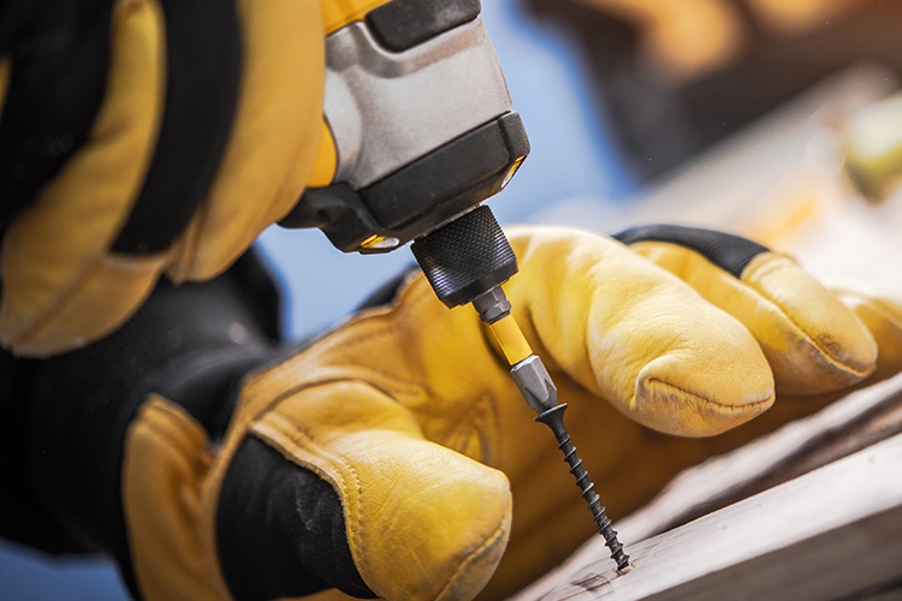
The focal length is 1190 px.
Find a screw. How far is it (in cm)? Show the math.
Location: (583, 481)
Edges: (549, 410), (625, 569)
Size in pixels = √((625 - 549)² + (569 - 410)²) = 176 px
Real size ≈ 4.6 cm
Depth = focal length × real size / size in pixels = 1190 × 4.6 / 176 = 31.1 cm
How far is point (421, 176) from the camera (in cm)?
29.7
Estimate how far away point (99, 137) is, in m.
0.26
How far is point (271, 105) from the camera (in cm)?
27.7
